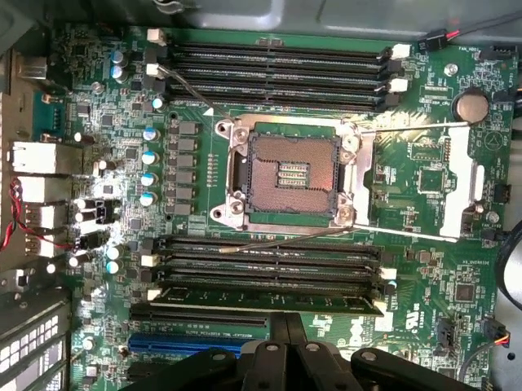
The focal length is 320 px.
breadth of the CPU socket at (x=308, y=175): 8.6 centimetres
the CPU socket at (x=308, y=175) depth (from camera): 20.9 centimetres
